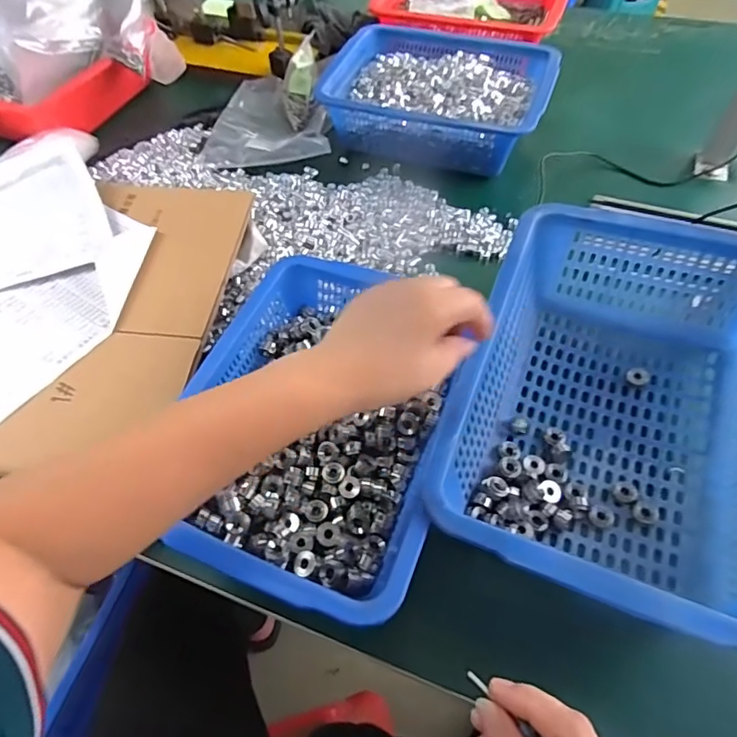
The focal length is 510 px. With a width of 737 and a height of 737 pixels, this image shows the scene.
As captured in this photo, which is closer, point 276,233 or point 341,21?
point 276,233

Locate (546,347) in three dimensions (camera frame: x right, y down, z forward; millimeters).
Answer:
(192, -22, 574)

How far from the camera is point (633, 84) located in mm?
922

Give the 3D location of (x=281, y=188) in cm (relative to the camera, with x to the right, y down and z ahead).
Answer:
(-12.6, -25.6, 73.0)

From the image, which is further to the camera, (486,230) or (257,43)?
(257,43)

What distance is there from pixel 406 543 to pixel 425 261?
0.401m

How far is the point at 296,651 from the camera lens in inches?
40.53

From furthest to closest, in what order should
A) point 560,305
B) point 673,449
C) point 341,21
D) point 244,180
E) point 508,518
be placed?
point 341,21
point 244,180
point 560,305
point 673,449
point 508,518

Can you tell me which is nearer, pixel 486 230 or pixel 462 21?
pixel 486 230

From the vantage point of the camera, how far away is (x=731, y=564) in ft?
1.383

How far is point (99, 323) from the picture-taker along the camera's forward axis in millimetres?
530

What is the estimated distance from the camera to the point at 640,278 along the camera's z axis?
1.781 feet

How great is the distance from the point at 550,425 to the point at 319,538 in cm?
26.0

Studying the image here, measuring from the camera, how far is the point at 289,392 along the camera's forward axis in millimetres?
306

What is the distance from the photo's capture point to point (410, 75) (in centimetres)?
79.1

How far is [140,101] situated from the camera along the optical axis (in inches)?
35.51

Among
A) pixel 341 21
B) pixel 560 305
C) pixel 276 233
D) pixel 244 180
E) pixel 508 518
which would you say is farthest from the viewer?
pixel 341 21

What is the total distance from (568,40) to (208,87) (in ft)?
2.245

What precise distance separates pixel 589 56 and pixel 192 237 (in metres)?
0.826

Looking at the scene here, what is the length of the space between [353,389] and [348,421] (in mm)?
175

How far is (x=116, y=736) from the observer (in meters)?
0.561

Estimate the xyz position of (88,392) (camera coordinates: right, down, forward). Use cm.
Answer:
(-27.1, 2.3, 48.1)

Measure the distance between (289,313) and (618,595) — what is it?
379mm
